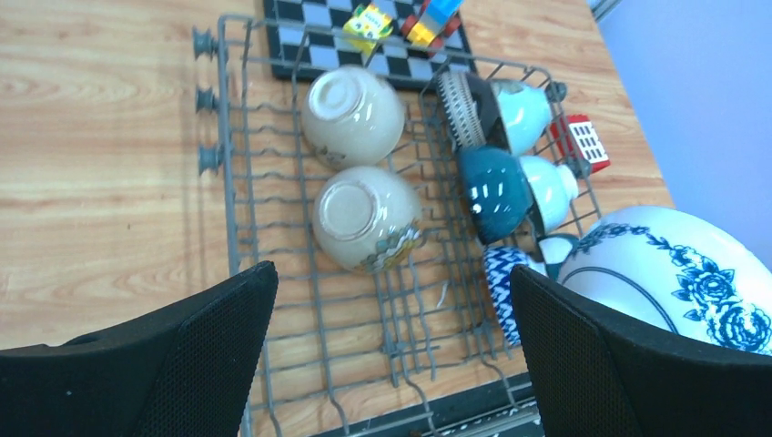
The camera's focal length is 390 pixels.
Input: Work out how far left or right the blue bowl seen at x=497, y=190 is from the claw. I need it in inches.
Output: Looks like 4.3 in to the right.
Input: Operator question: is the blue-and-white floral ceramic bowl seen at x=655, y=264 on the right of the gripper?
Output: yes
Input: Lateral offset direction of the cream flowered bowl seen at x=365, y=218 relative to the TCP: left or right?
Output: Left, that's it.
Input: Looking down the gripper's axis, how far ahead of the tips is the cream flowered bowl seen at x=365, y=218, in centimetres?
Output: Around 15.2 cm to go.
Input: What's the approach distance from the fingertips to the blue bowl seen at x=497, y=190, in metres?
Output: Around 0.220 m to go.
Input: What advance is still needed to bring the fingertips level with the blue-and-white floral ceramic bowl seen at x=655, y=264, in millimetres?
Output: The blue-and-white floral ceramic bowl seen at x=655, y=264: 26 mm.
